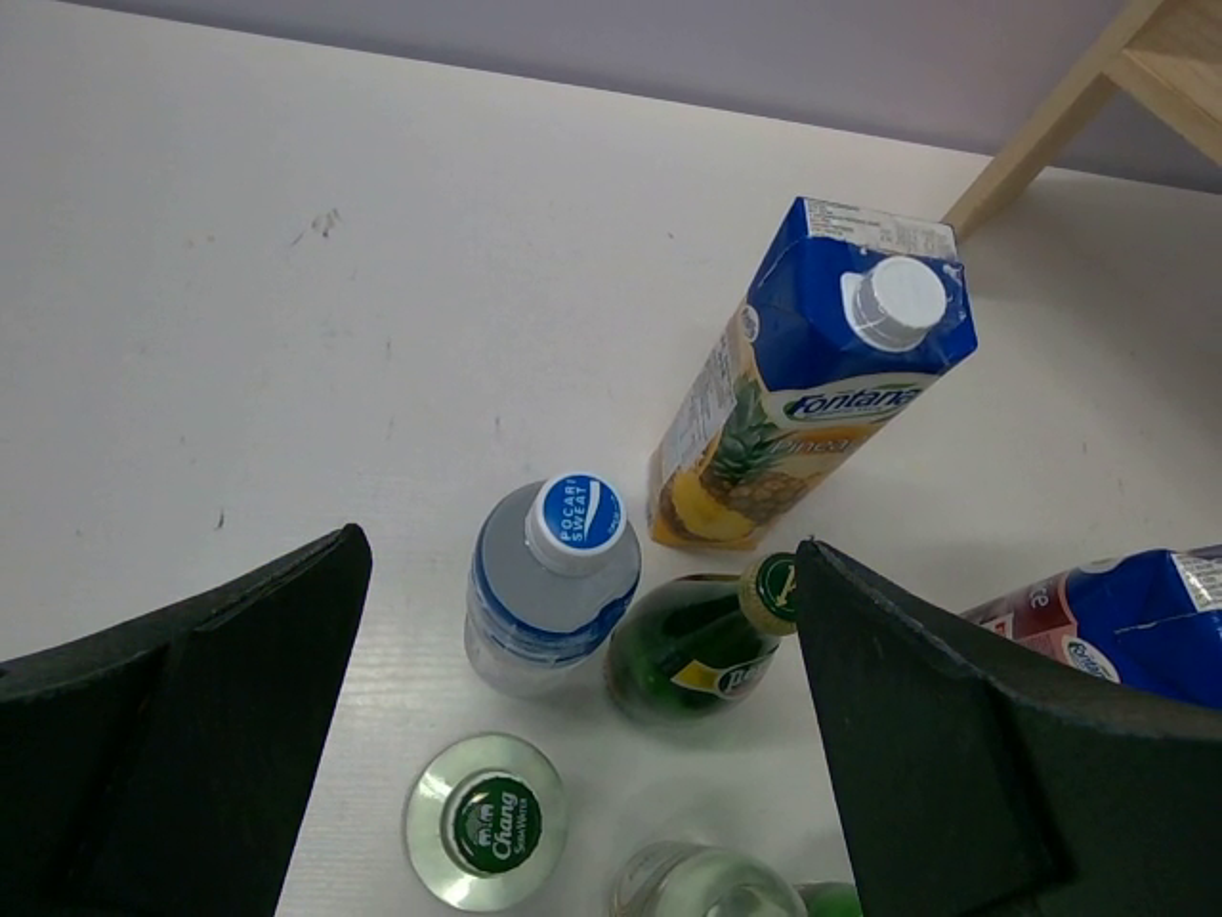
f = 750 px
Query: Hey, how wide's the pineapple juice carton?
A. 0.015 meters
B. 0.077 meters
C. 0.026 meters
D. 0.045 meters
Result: B
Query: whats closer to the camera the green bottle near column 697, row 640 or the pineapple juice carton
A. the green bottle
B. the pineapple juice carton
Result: B
